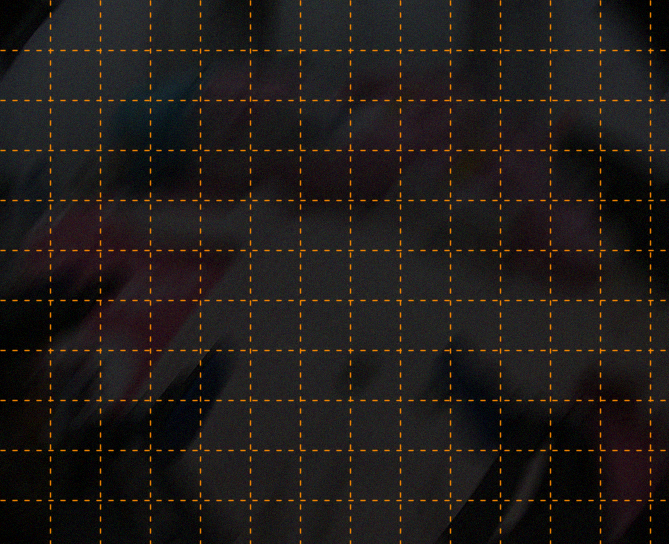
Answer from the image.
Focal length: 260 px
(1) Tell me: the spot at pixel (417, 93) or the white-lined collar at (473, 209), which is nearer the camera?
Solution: white-lined collar at (473, 209)
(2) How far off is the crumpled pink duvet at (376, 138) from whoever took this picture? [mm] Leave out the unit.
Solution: 389
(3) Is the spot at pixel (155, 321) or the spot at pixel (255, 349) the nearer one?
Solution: spot at pixel (255, 349)
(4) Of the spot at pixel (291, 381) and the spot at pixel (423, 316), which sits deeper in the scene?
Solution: spot at pixel (423, 316)
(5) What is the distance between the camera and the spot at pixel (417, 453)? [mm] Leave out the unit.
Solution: 159
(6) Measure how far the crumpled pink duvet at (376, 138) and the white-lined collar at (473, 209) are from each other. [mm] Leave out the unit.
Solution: 197
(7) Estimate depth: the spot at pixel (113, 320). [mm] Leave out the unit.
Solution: 249
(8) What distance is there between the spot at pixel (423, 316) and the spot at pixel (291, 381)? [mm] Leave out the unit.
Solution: 145
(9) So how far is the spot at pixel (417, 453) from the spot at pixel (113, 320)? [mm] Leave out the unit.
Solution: 378
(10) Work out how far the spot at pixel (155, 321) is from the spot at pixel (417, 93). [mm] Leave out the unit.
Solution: 590
